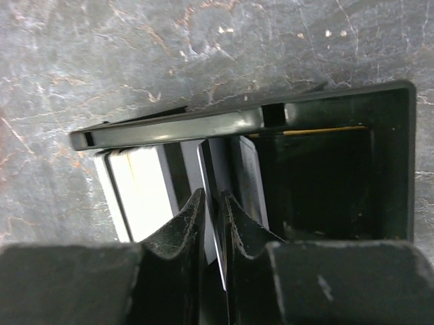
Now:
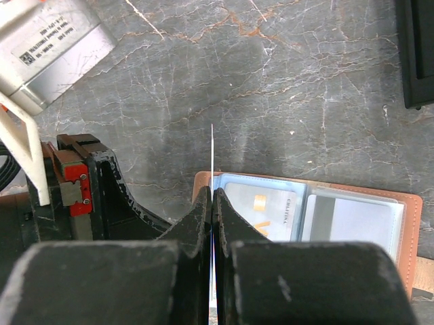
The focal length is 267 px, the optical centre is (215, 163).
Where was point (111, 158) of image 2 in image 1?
moved
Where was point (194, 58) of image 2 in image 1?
[54, 176]
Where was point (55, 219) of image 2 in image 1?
moved
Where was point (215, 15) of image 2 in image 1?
[55, 146]
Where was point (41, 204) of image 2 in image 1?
out of view
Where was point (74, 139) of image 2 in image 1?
moved
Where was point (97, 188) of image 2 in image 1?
moved
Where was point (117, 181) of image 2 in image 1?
moved
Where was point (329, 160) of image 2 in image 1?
hidden
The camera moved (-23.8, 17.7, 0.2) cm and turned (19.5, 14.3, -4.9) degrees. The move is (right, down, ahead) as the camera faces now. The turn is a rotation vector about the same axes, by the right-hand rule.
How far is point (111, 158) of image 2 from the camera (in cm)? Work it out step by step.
Same point in image 1: it moved, so can't triangulate
Estimated depth ≈ 11.4 cm
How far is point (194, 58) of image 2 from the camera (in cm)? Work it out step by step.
Same point in image 1: (54, 176)
Lens distortion: small
Without the rotation = (54, 176) rotated by (-19.5, -14.3, 4.9) degrees = (-81, 265)
Disparity in x = -81 − 194 = -275 px
Pixels from centre = -81 − 215 = -296 px
Depth = (focal length × move right − pixels from centre × move ahead) ÷ disparity = (267 × (-23.8) − (-296) × 0.2) ÷ (-275) = (-6354.6 − (-59.2)) ÷ (-275) = -6295.4 ÷ (-275) = 22.9 cm
